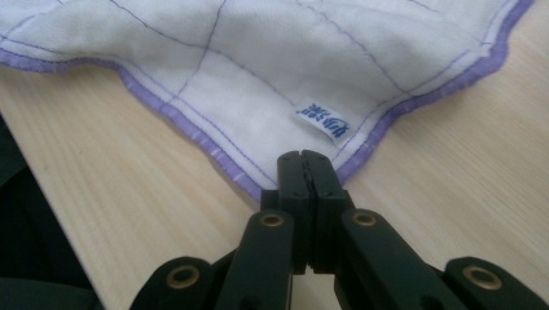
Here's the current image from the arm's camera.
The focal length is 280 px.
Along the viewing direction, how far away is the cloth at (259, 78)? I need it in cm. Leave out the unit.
12.4
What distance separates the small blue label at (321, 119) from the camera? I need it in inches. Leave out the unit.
4.4
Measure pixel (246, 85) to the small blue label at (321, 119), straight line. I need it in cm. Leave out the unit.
3.7
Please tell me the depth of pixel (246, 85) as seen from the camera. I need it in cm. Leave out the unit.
12.3
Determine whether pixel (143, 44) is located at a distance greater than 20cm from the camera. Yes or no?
No.
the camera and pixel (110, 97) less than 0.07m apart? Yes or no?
No.
